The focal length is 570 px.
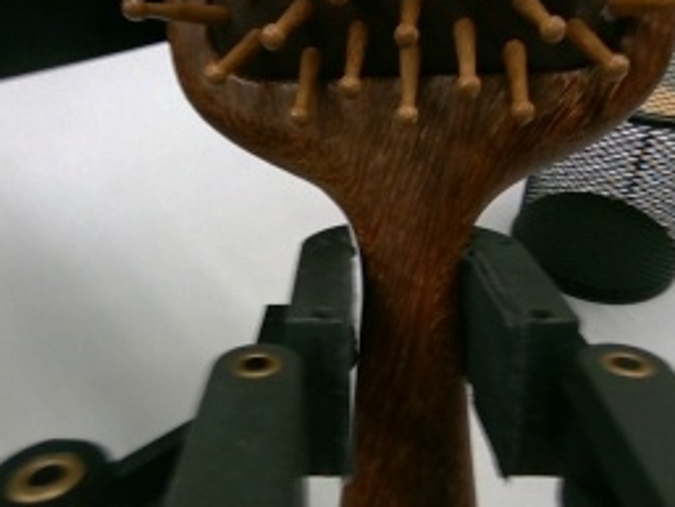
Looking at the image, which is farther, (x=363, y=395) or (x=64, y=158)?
(x=64, y=158)

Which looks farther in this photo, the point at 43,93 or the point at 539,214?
the point at 43,93

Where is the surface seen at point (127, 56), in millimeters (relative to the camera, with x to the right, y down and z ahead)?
(-181, -170, 493)

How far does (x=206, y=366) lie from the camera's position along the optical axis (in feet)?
0.789

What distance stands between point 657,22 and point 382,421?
6.8 cm

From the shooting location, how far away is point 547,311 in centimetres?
7.0

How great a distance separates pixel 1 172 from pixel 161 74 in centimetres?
15.7

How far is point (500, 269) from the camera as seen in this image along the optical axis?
0.265 ft

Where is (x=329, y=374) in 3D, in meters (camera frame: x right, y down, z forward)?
(-0.001, 0.015, 0.071)

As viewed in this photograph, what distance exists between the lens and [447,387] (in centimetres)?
8.4

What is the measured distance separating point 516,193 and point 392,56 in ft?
0.874

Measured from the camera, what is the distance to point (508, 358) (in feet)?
0.229

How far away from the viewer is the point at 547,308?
7.0cm

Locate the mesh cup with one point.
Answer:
[642,185]

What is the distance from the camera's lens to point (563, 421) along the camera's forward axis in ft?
0.223

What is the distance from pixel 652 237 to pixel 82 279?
26.4 cm

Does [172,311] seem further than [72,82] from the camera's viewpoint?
No

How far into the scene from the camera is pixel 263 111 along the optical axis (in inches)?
3.20

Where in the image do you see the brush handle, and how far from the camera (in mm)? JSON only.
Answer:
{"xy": [416, 319], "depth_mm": 84}
